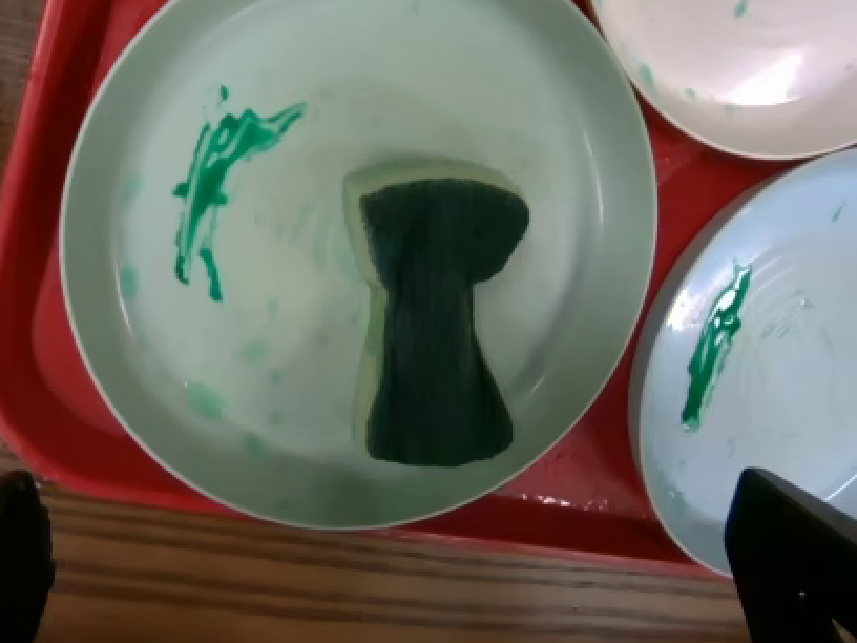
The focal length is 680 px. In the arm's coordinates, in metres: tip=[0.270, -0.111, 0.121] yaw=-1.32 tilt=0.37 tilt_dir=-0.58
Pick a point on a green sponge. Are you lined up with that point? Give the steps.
Green sponge: at (437, 211)
Spot straight below the gripper: (273, 287)
Offset right in the image ≈ 0.043 m
Offset up in the image ≈ 0.027 m
Image right, in the arm's axes = (cos(yaw), sin(yaw)) = (cos(-1.32), sin(-1.32)) = (0.248, -0.969)
Image up, in the arm's axes = (-sin(yaw), cos(yaw)) = (0.969, 0.248)
Move = offset right * image right + offset up * image up = 0.043 * (0.248, -0.969) + 0.027 * (0.969, 0.248) = (0.037, -0.035) m
Target = tip + move = (0.270, -0.111) + (0.037, -0.035) = (0.307, -0.146) m
Distance to move = sqrt(0.037^2 + (-0.035)^2) = 0.051 m
Lined up (within 0.02 m)? 0.051 >= 0.02, so no
